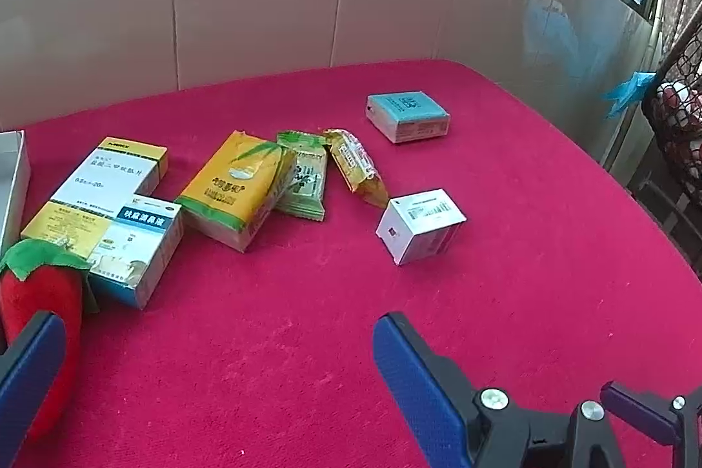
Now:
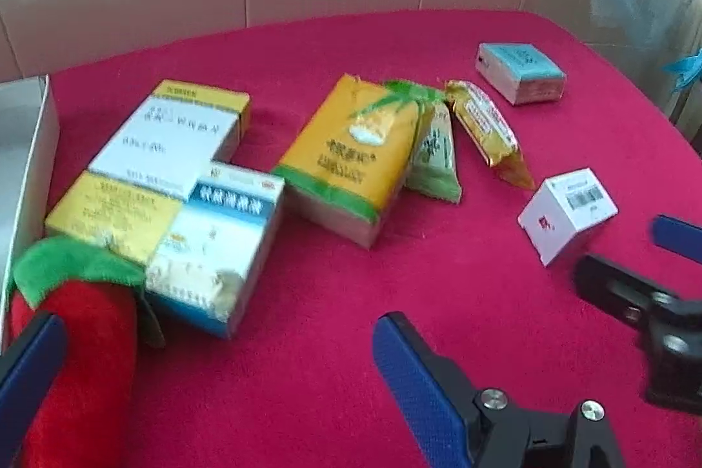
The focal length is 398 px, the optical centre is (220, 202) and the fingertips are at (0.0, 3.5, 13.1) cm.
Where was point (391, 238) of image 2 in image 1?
[263, 245]
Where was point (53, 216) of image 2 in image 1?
[27, 229]
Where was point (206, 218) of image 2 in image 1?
[127, 229]
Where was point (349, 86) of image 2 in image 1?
[235, 139]
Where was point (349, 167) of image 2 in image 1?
[225, 195]
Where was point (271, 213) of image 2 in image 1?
[170, 226]
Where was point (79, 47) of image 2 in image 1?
[45, 104]
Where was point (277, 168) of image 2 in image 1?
[179, 197]
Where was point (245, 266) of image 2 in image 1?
[149, 258]
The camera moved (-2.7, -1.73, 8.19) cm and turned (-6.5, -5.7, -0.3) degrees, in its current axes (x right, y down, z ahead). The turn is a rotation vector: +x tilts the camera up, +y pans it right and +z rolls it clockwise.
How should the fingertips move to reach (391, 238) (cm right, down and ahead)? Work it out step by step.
Match in image 1: (263, 245)
Lens distortion: too large to triangulate
Depth ≈ 17.6 cm
Right of the camera ≈ 8.2 cm
Down from the camera ≈ 1.7 cm
Offset = (right, down, depth) − fingertips = (8.2, 1.7, 17.6) − (0.0, 3.5, 13.1) = (8.2, -1.8, 4.5) cm
Between the fingers? no
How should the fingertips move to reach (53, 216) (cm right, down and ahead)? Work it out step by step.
Match in image 1: (27, 229)
Lens distortion: noticeable, but triangulation still works here
Corrected for the turn = (27, 229) rotated by (6.5, 5.7, 0.3) degrees = (74, 183)
Parallax in y = 183 − 216 = -33 px
Pixels from centre = 183 − 202 = -19 px
Depth = (focal length × move down − pixels from centre × move ahead) / parallax = (398 × (-1.73) − (-19) × 8.19) / (-33) = (-688.54 − (-155.61)) / (-33) = -532.93 / (-33) = 16.1 cm
Right of the camera ≈ -7.2 cm
Down from the camera ≈ 0.6 cm
Offset = (right, down, depth) − fingertips = (-7.2, 0.6, 16.1) − (0.0, 3.5, 13.1) = (-7.2, -2.9, 3.0) cm
Between the fingers? no
